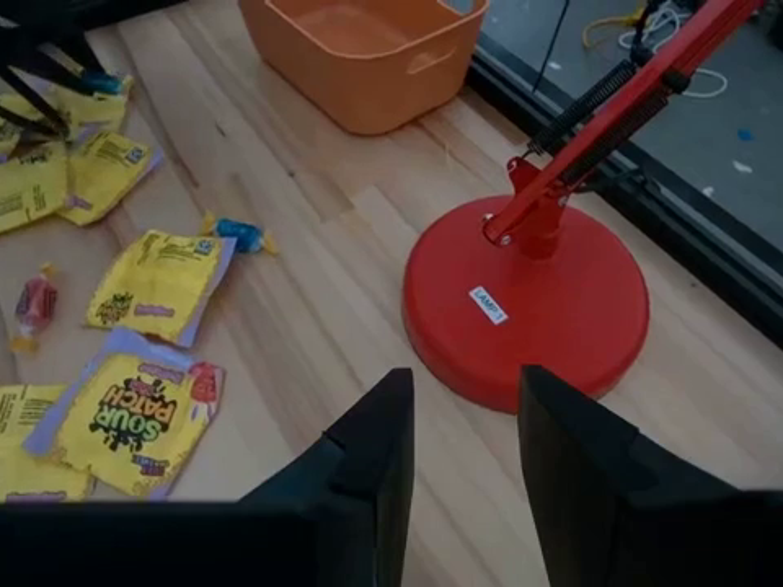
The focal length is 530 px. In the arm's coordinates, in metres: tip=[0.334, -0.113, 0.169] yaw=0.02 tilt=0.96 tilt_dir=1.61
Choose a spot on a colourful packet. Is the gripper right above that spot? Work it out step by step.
Colourful packet: at (121, 431)
Where the gripper would land: (430, 542)
Gap right in the picture ≈ -0.160 m
Gap up in the picture ≈ 0.049 m
Picture right, in the arm's axes = (cos(yaw), sin(yaw)) = (cos(0.02), sin(0.02)) = (1.000, 0.020)
Picture up, in the arm's axes = (-sin(yaw), cos(yaw)) = (-0.020, 1.000)
Move = gap right × picture right + gap up × picture up = -0.160 × (1.000, 0.020) + 0.049 × (-0.020, 1.000) = (-0.161, 0.046) m
Goal = tip + move = (0.334, -0.113) + (-0.161, 0.046) = (0.173, -0.067) m
Length of the move = √((-0.161)² + 0.046²) = 0.167 m
Lined up (within 0.02 m)? 0.167 ≥ 0.02, so no
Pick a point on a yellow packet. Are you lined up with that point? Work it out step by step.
Yellow packet: at (12, 193)
Where the gripper would land: (430, 542)
Gap right in the picture ≈ -0.290 m
Gap up in the picture ≈ 0.220 m
Picture right, in the arm's axes = (cos(yaw), sin(yaw)) = (cos(0.02), sin(0.02)) = (1.000, 0.020)
Picture up, in the arm's axes = (-sin(yaw), cos(yaw)) = (-0.020, 1.000)
Move = gap right × picture right + gap up × picture up = -0.290 × (1.000, 0.020) + 0.220 × (-0.020, 1.000) = (-0.294, 0.214) m
Goal = tip + move = (0.334, -0.113) + (-0.294, 0.214) = (0.040, 0.101) m
Length of the move = √((-0.294)² + 0.214²) = 0.364 m
Lined up (within 0.02 m)? 0.364 ≥ 0.02, so no
